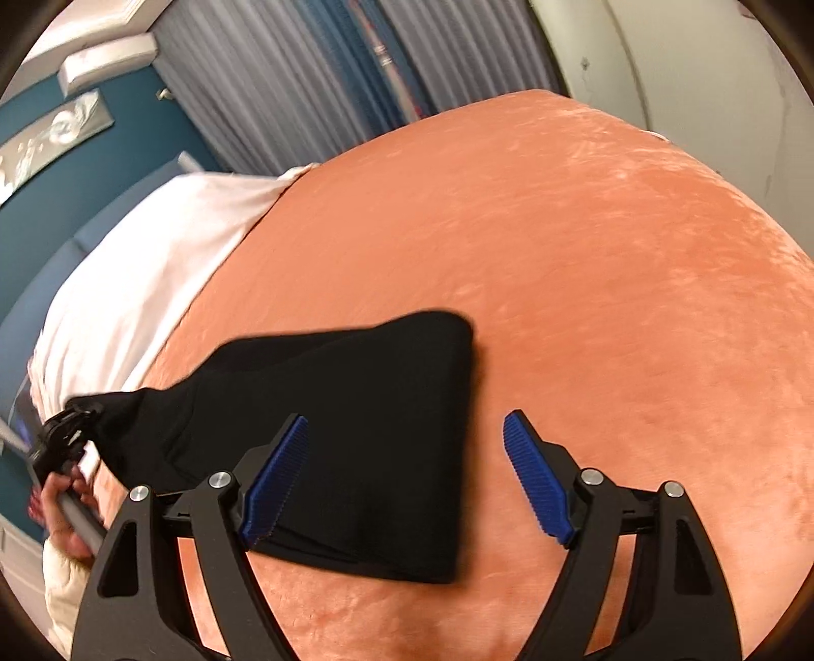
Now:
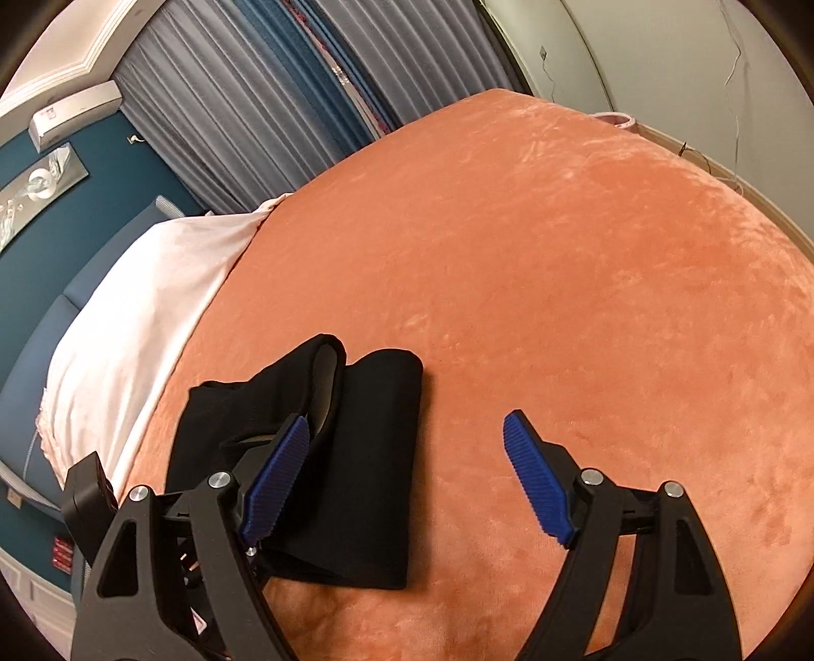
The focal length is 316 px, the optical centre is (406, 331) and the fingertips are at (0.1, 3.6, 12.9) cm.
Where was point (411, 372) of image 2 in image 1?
[465, 341]
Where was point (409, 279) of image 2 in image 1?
[459, 249]
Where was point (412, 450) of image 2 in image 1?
[463, 425]
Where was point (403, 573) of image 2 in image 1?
[451, 564]
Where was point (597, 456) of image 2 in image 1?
[662, 440]
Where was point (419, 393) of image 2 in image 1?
[471, 365]
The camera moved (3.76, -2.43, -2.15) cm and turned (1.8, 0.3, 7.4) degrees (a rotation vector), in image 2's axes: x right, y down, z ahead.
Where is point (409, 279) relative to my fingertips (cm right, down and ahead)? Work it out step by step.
Same point in image 1: (459, 249)
Lens distortion: small
Without the rotation = (459, 249) rotated by (-1.8, -0.3, -7.4) degrees = (447, 254)
Shift in x = 447 - 409 = 38 px
Pixels from centre = 447 - 406 = 41 px
Depth = (focal length * move right - pixels from centre * move ahead) / shift = (316 * 3.76 - 41 * (-2.15)) / 38 = (1188.16 - (-88.15)) / 38 = 1276.31 / 38 = 33.6 cm
Right of the camera = (x - centre x) * depth / focal length = (409 - 406) * 33.6 / 316 = 0.3 cm
Down from the camera = (y - centre y) * depth / focal length = (279 - 331) * 33.6 / 316 = -5.5 cm
From the fingertips = (right, down, depth) - fingertips = (0.3, -5.5, 33.6) - (0.1, 3.6, 12.9) = (0.2, -9.1, 20.7) cm
Between the fingers? no
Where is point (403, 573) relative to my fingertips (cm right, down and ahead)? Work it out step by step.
Same point in image 1: (451, 564)
Lens distortion: too large to triangulate
Depth: about 13.3 cm
Right of the camera: about -0.2 cm
Down from the camera: about 13.0 cm
From the fingertips = (right, down, depth) - fingertips = (-0.2, 13.0, 13.3) - (0.1, 3.6, 12.9) = (-0.3, 9.4, 0.4) cm
Between the fingers? no
